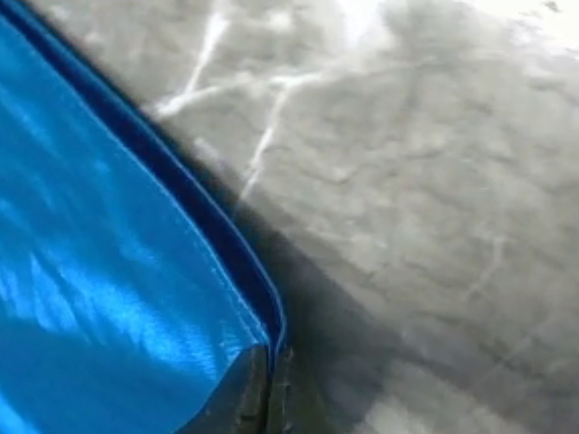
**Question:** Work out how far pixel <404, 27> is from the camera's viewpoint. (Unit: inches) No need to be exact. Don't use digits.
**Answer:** five inches

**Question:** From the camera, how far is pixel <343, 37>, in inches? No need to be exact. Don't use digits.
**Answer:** five inches

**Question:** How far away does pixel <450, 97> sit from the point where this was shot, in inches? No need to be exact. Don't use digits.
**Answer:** five inches

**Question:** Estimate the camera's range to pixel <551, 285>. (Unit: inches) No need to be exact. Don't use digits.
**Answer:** five inches

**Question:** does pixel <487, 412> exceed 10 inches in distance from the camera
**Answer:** no

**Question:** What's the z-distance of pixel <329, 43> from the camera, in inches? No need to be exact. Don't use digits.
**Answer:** five inches

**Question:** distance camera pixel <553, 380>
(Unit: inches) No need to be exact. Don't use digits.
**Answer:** five inches

